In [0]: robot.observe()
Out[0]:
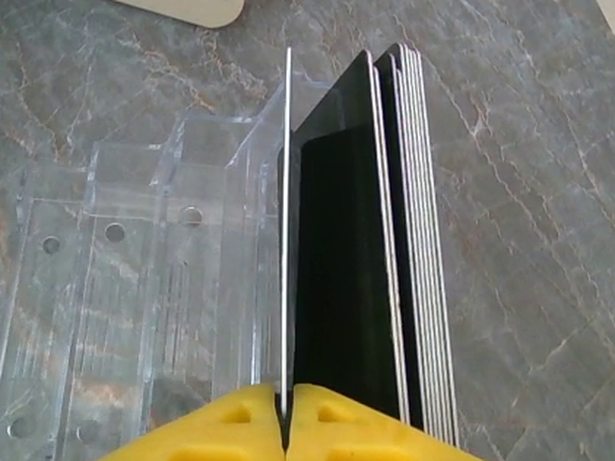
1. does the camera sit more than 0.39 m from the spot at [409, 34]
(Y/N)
N
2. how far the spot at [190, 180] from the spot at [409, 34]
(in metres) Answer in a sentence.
As the crow flies, the spot at [190, 180] to the spot at [409, 34] is 0.130 m.
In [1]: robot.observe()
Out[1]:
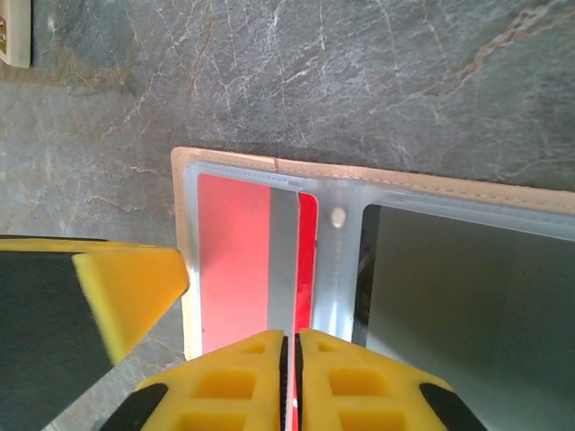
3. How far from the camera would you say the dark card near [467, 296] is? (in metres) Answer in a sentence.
Measured from the camera, the dark card near [467, 296] is 0.084 m away.
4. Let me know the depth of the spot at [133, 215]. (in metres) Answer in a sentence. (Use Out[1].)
From the lens, the spot at [133, 215] is about 0.187 m away.
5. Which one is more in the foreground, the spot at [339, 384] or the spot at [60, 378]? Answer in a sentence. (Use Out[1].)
Looking at the spot at [339, 384] and the spot at [60, 378], the camera sits closer to the spot at [339, 384].
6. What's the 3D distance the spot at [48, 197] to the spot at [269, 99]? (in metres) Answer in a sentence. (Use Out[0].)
Between the spot at [48, 197] and the spot at [269, 99], the distance is 0.097 m.
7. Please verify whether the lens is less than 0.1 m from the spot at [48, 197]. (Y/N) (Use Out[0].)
N
